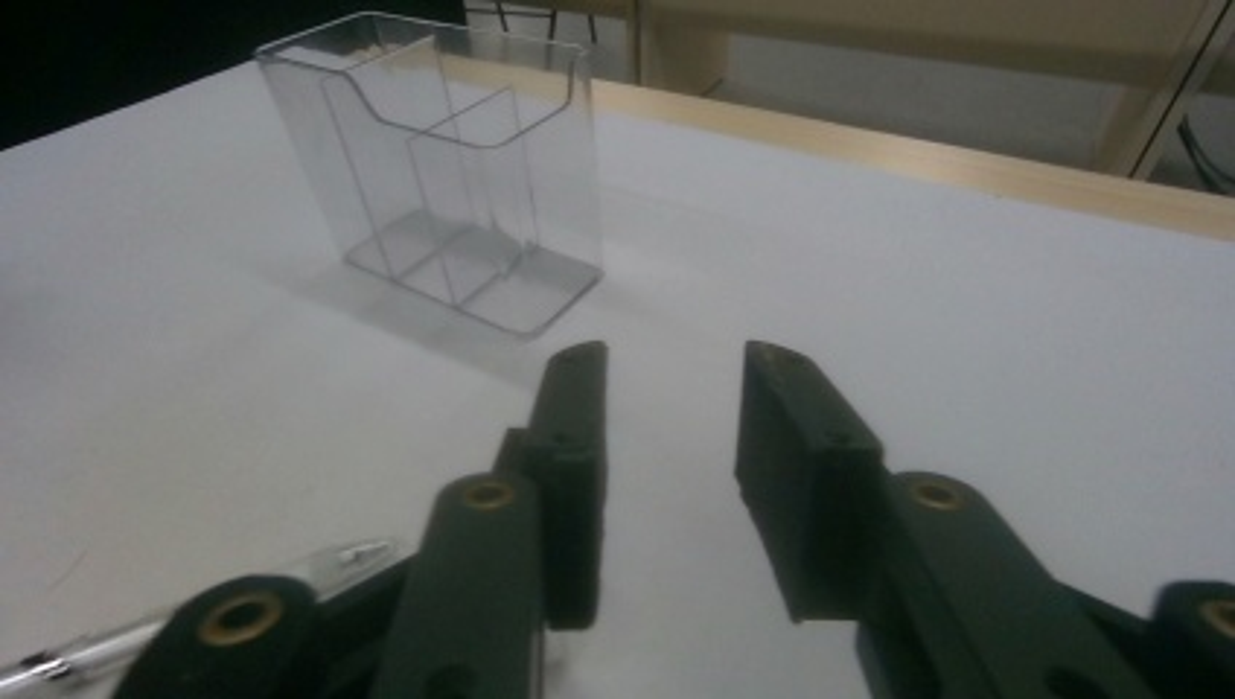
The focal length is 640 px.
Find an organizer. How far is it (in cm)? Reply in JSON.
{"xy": [438, 176], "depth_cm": 24.1}
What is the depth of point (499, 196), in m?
0.247
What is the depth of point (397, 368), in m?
0.260
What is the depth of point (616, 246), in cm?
31.7
